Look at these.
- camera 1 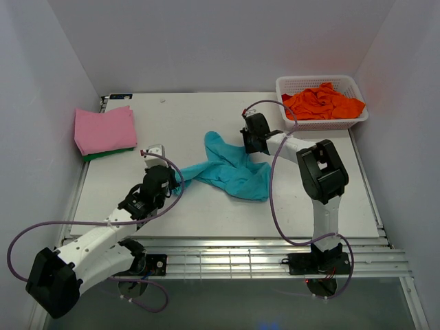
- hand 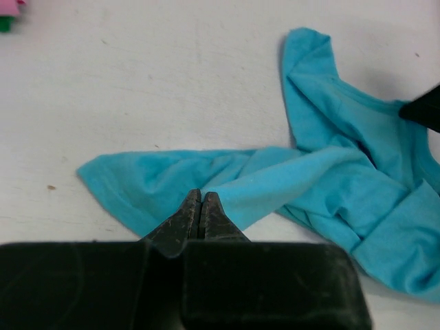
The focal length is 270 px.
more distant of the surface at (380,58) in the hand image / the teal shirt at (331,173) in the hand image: The surface at (380,58) in the hand image.
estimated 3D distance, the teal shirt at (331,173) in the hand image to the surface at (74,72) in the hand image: 28.9 cm.
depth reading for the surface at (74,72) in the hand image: 28.3 cm.
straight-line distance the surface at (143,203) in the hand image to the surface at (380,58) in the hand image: 39.0 cm.
